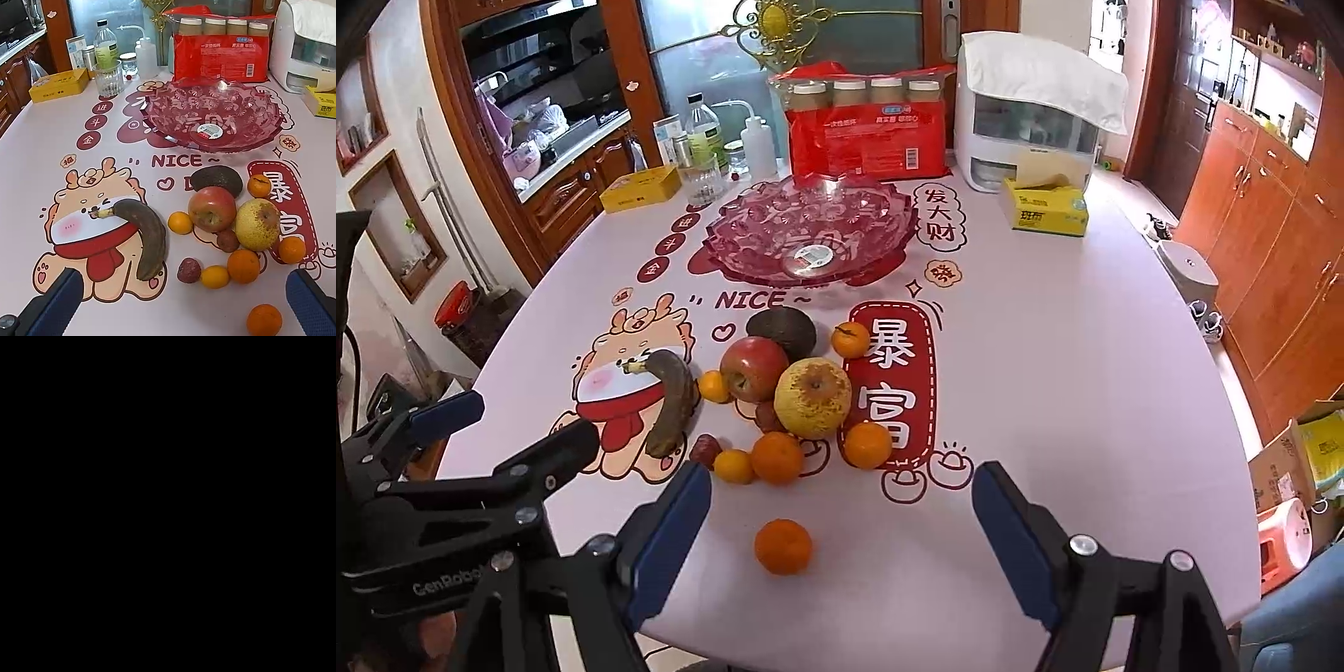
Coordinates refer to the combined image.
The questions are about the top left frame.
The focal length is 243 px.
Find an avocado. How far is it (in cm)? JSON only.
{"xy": [218, 179], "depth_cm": 35.2}
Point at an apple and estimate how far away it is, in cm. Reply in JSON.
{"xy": [212, 208], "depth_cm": 31.1}
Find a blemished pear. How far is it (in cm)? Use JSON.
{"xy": [258, 225], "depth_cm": 29.1}
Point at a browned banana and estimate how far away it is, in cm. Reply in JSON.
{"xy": [153, 238], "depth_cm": 31.6}
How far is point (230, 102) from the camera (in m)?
0.52
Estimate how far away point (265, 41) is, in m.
0.54
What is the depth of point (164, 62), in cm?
73.3
